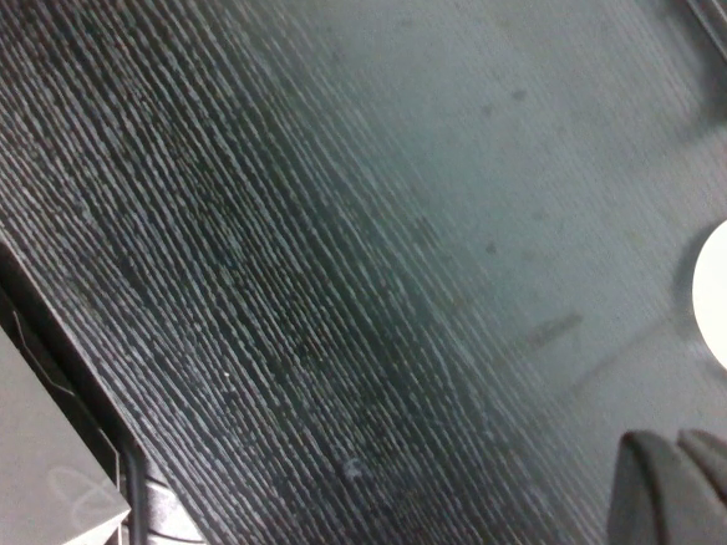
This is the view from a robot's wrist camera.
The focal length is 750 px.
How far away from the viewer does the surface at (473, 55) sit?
0.365 metres.
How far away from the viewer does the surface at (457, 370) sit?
0.346 metres.
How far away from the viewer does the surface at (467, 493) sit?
0.341 metres.
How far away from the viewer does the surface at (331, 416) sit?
0.328 metres.
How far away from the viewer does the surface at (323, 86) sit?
0.344 metres.
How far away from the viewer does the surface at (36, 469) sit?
0.864 metres.
